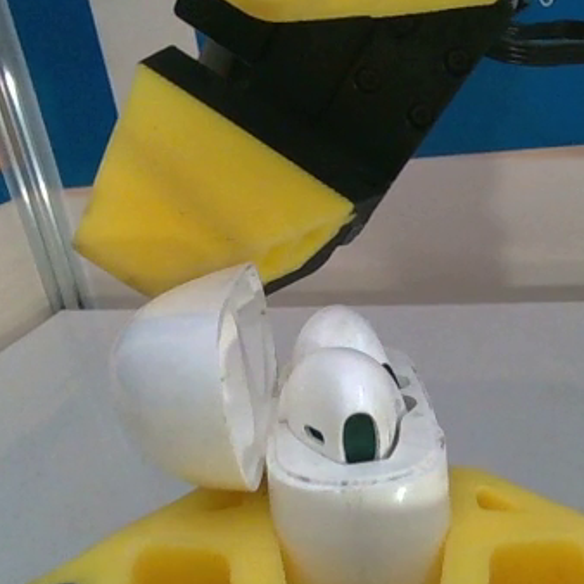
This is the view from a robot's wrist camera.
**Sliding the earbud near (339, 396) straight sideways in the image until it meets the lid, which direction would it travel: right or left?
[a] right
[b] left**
b

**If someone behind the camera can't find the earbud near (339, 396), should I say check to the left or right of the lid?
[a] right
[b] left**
a

